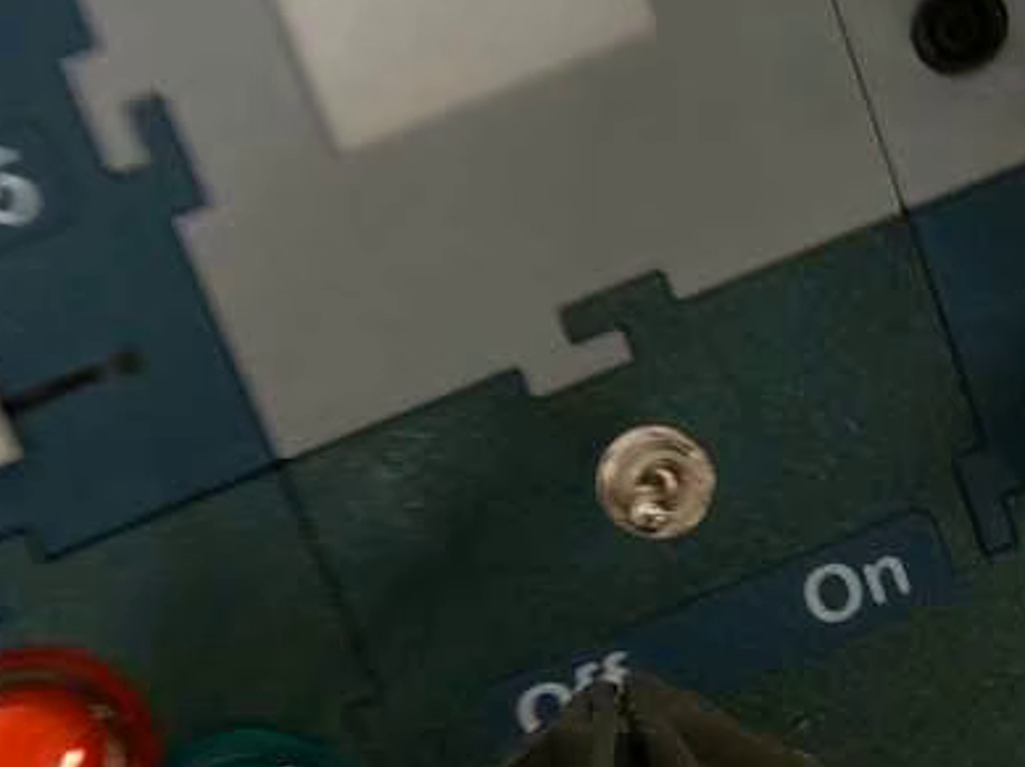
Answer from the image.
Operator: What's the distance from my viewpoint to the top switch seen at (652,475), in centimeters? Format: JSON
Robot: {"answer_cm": 17.0}
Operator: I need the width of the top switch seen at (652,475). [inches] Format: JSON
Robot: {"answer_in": 0.7}
